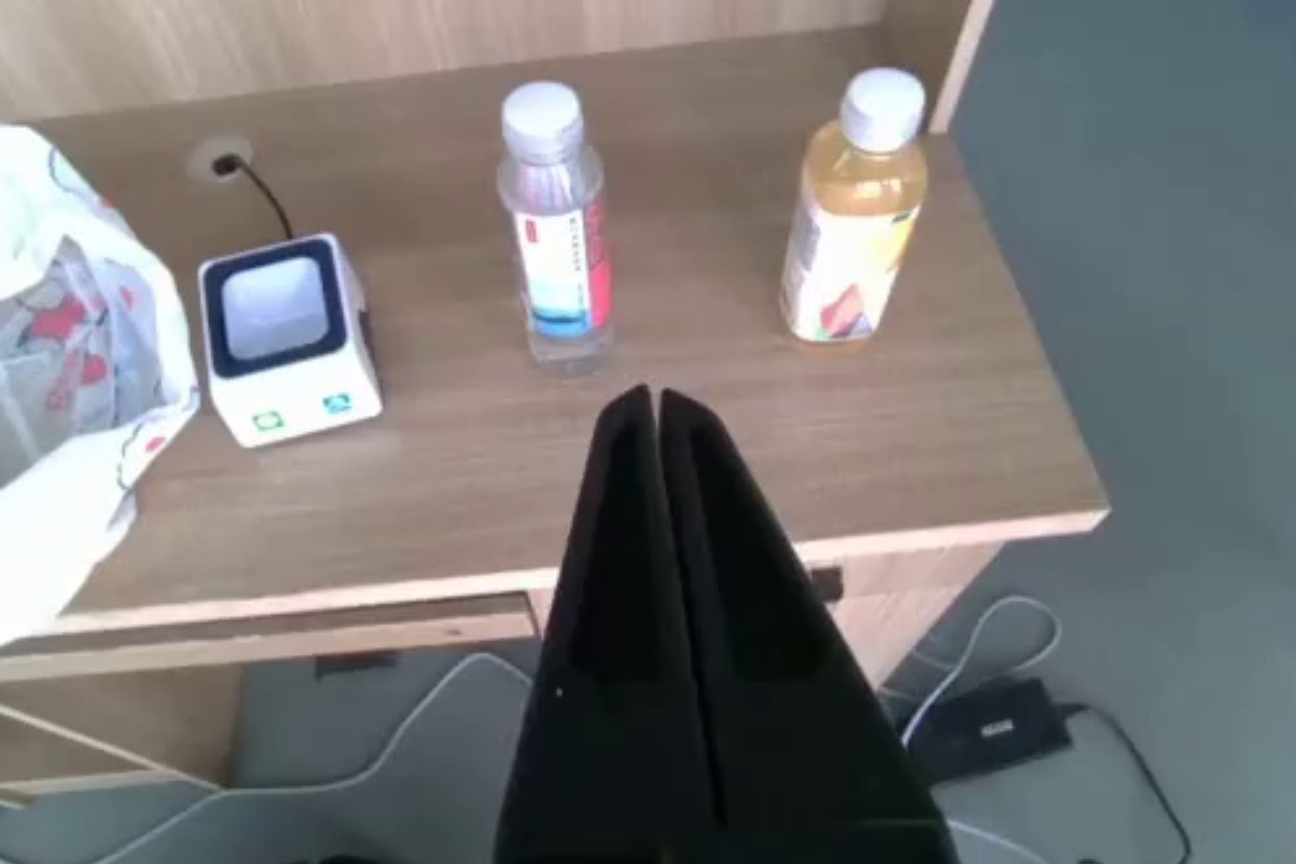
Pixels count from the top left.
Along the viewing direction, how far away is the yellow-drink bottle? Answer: 46.2 cm
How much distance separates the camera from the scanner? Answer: 51.7 cm
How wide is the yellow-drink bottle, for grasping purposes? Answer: 6.5 cm
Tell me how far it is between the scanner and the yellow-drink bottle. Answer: 33.4 cm
